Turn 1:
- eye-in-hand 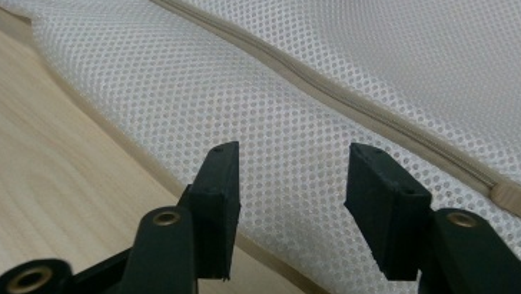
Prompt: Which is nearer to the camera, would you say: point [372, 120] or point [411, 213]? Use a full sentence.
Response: For point [372, 120] versus point [411, 213], closer to the camera is point [411, 213].

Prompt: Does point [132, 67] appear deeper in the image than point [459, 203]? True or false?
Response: true

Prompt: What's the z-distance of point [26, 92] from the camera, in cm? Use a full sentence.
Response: Measured from the camera, point [26, 92] is 16.9 cm away.

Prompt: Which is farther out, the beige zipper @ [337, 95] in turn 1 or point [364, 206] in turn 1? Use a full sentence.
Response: For the beige zipper @ [337, 95] in turn 1 versus point [364, 206] in turn 1, the deeper object is the beige zipper @ [337, 95] in turn 1.

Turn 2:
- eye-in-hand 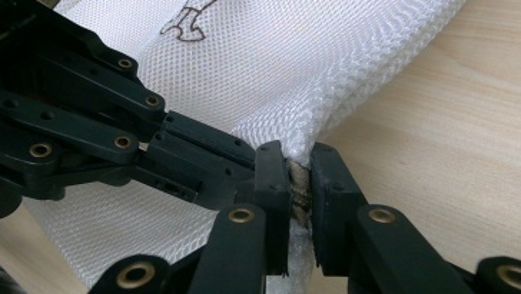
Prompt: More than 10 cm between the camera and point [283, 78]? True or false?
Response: true

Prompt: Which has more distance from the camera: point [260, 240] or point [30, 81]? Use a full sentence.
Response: Comparing point [260, 240] and point [30, 81], the more distant object is point [30, 81].

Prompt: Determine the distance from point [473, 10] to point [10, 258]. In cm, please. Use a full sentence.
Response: Taking depth into account, point [473, 10] and point [10, 258] are 36.2 cm apart.

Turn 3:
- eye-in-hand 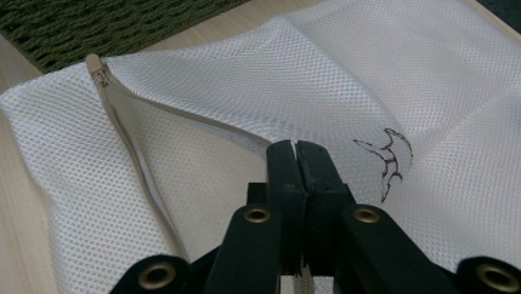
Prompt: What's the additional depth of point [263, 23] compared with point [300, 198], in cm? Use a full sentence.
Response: The depth of point [263, 23] minus the depth of point [300, 198] comes out to 23.5 cm.

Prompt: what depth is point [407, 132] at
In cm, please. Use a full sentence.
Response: The depth of point [407, 132] is 26.9 cm.

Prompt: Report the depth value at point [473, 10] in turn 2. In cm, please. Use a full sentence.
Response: The distance from the camera to point [473, 10] in turn 2 is 19.6 cm.

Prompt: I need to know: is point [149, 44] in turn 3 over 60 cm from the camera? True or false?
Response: false

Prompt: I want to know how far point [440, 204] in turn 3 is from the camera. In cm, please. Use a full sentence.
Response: The distance between the lens and point [440, 204] in turn 3 is 24.5 cm.

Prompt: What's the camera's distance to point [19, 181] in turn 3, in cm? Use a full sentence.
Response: The depth of point [19, 181] in turn 3 is 26.6 cm.

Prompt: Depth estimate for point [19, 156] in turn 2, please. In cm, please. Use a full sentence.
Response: From where the picture was taken, point [19, 156] in turn 2 is about 9.8 cm away.

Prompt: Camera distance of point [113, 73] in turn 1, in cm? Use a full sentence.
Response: The camera is separated from point [113, 73] in turn 1 by 16.4 cm.

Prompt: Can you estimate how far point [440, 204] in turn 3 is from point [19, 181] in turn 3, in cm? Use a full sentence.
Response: As the crow flies, point [19, 181] in turn 3 to point [440, 204] in turn 3 is 34.9 cm.

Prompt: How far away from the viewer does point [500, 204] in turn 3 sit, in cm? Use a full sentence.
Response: The z-distance from the camera to point [500, 204] in turn 3 is 24.4 cm.

